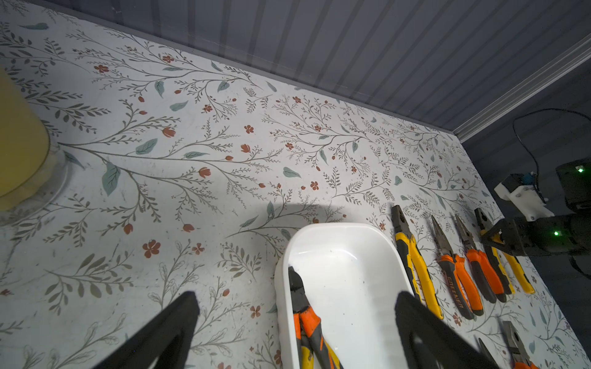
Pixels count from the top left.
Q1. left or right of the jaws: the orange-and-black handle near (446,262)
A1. right

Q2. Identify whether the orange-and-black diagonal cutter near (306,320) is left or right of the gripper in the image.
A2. The orange-and-black diagonal cutter near (306,320)? right.

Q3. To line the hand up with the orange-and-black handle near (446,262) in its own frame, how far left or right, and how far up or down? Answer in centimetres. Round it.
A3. It's 27 cm right and 20 cm down in the gripper's frame.

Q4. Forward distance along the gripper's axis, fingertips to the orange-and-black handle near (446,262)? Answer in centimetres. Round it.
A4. Around 21 cm to go.

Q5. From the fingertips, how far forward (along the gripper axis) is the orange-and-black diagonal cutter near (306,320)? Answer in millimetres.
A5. About 71 mm along the axis.

